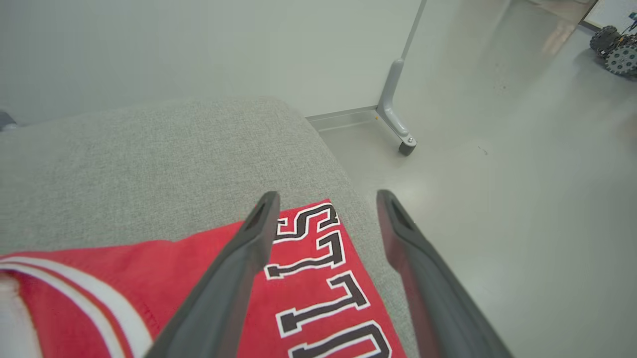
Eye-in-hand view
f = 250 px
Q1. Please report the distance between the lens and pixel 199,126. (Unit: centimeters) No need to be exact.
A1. Around 27 cm.

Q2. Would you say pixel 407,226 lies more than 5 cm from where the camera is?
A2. yes

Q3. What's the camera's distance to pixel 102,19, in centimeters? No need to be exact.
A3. It's about 41 cm away.

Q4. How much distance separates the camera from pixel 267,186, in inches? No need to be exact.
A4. Its depth is about 9 in.

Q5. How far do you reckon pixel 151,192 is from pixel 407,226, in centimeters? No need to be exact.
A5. Straight line: 21 cm.

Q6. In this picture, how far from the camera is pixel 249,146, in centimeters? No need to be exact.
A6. It's roughly 26 cm from the lens.

